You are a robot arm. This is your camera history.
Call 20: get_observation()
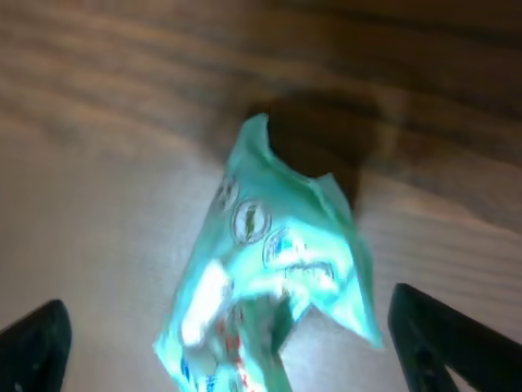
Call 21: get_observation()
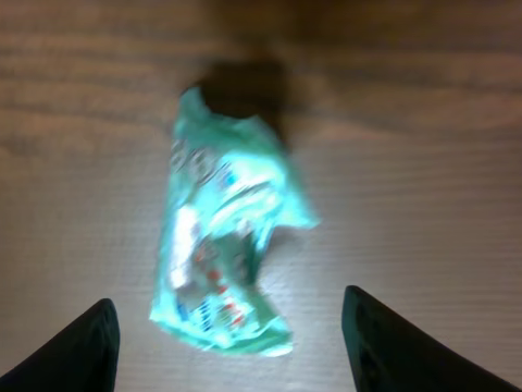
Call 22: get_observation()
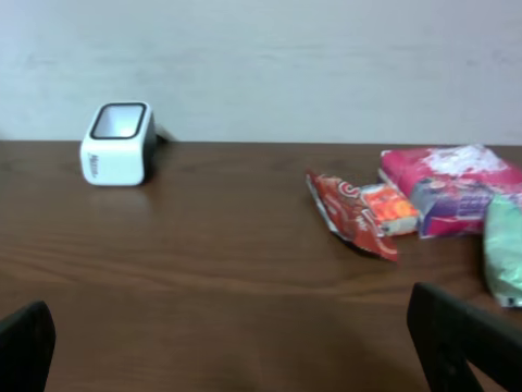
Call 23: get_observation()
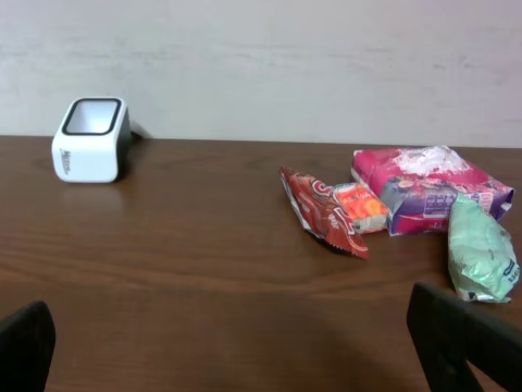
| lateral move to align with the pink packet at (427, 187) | 0.22 meters to the right |
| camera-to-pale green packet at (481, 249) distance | 0.30 meters |
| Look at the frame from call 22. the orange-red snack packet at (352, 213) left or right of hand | right |
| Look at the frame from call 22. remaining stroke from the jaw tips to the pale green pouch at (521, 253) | 0.17 meters |
